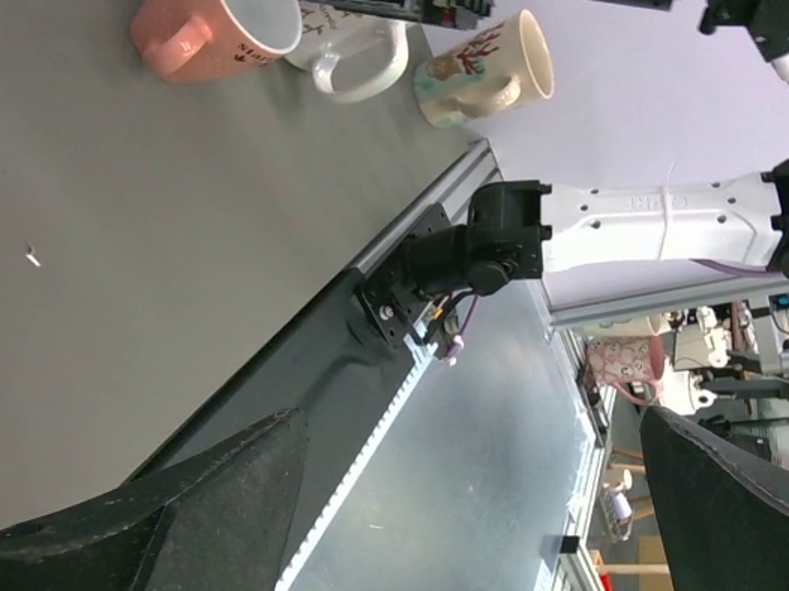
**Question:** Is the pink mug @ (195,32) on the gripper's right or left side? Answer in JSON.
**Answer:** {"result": "left"}

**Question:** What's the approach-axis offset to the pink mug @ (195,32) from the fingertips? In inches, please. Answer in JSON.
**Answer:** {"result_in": 9.7}

